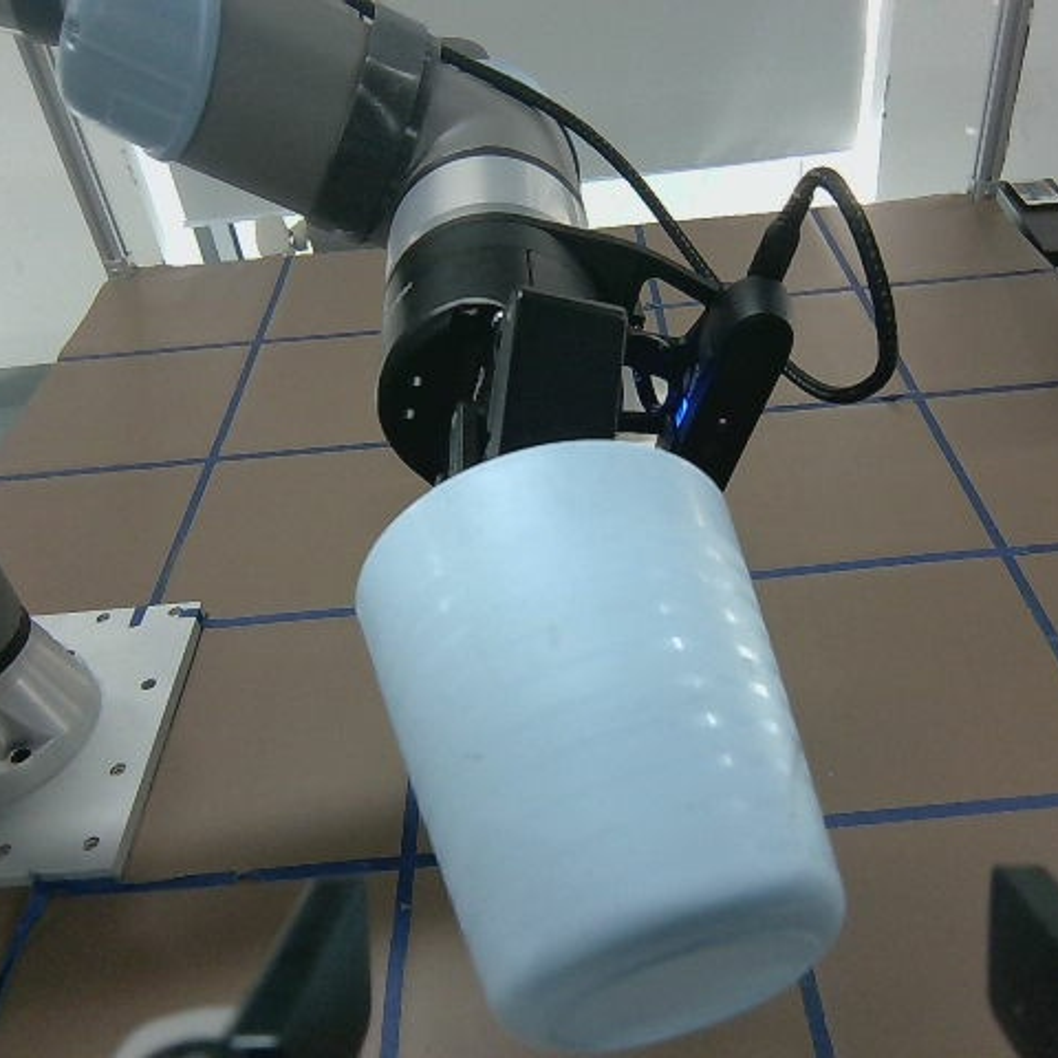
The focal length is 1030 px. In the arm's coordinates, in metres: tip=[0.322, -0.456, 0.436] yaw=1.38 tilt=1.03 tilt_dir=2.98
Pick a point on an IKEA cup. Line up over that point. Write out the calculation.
IKEA cup: at (596, 748)
Where the gripper would land: (672, 898)
Gap right in the image ≈ -0.011 m
Gap up in the image ≈ 0.022 m
Image right, in the arm's axes = (cos(yaw), sin(yaw)) = (cos(1.38), sin(1.38)) = (0.190, 0.982)
Image up, in the arm's axes = (-sin(yaw), cos(yaw)) = (-0.982, 0.190)
Move = gap right · image right + gap up · image up = -0.011 · (0.190, 0.982) + 0.022 · (-0.982, 0.190) = (-0.024, -0.007) m
Goal = tip + move = (0.322, -0.456) + (-0.024, -0.007) = (0.298, -0.463) m
Distance to move = √((-0.024)² + (-0.007)²) = 0.025 m
Already lined up (within 0.02 m)? 0.025 ≥ 0.02, so no
